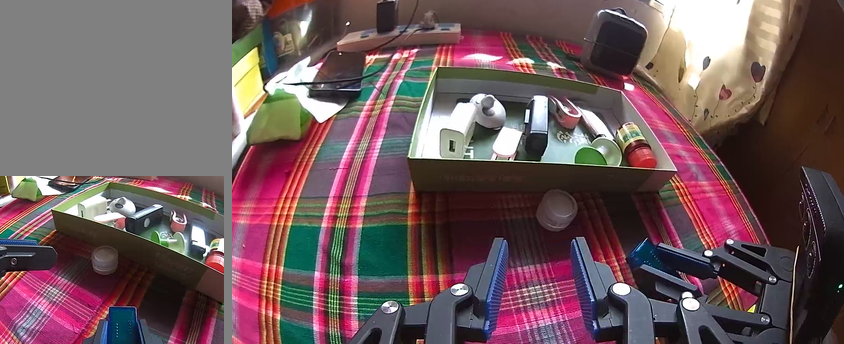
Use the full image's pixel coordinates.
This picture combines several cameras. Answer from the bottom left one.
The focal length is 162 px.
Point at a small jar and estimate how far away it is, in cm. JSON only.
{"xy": [105, 260], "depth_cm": 15.4}
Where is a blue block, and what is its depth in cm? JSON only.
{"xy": [123, 339], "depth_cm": 10.8}
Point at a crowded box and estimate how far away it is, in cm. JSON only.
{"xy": [147, 255], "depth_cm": 16.0}
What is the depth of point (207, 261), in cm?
15.3
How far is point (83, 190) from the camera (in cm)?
32.7
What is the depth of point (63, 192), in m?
0.32
